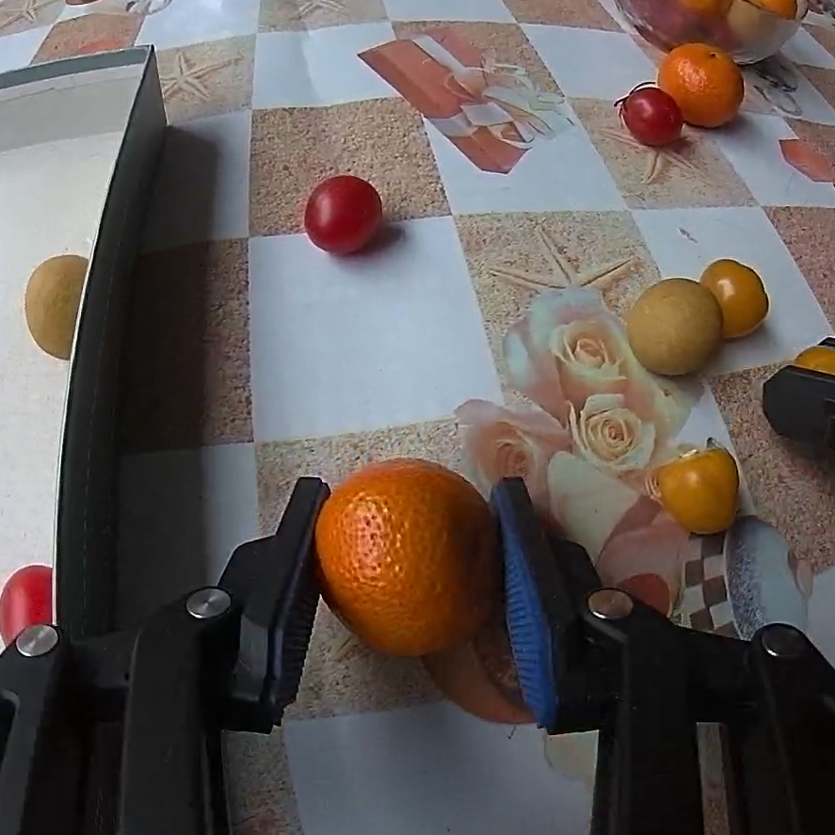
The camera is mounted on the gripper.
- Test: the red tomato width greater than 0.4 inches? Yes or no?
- yes
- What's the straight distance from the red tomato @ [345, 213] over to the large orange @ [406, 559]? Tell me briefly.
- About 3.9 inches.
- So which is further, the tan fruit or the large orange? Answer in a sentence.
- That would be the tan fruit.
